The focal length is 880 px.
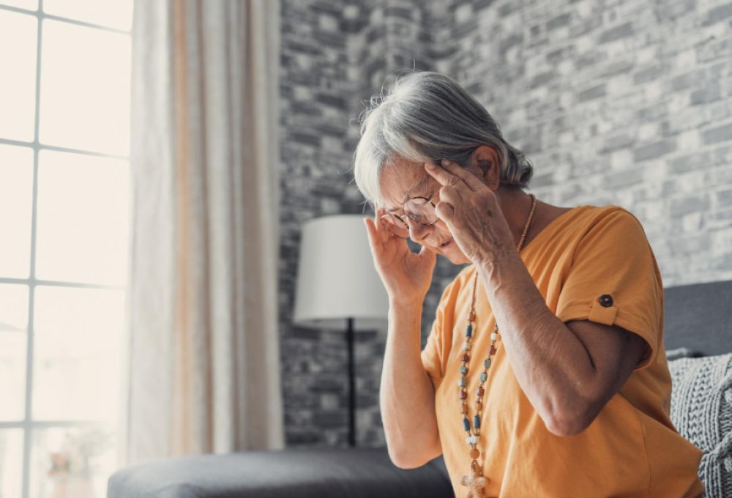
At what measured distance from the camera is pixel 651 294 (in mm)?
1352

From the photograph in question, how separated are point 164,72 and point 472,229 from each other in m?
2.08

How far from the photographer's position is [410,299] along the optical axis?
5.92ft

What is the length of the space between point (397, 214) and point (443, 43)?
90.0 inches

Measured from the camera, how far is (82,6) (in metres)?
3.30

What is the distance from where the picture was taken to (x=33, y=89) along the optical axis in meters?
3.14

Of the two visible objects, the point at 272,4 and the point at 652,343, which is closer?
the point at 652,343

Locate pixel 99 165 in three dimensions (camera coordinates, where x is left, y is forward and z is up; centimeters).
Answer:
(99, 327, 31)

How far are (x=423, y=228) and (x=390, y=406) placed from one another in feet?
1.34

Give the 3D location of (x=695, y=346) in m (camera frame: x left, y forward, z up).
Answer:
(-0.84, 2.24, -0.25)

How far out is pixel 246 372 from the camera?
326 cm

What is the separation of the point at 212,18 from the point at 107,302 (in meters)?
1.14

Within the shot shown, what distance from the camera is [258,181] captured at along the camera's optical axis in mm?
3371

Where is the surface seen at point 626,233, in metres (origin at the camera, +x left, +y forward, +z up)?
(-0.42, 1.41, 0.02)

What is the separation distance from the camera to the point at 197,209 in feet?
10.4

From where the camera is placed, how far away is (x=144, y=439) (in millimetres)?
2996

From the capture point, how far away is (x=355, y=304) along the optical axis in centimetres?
317

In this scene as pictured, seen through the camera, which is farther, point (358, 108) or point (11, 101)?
point (358, 108)

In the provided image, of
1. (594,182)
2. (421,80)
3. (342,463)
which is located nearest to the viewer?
(421,80)

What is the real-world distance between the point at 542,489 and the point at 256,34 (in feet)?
8.24

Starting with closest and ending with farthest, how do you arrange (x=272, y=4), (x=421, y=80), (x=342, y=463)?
(x=421, y=80) → (x=342, y=463) → (x=272, y=4)

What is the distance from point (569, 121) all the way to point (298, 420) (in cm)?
156

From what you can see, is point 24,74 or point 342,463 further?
point 24,74
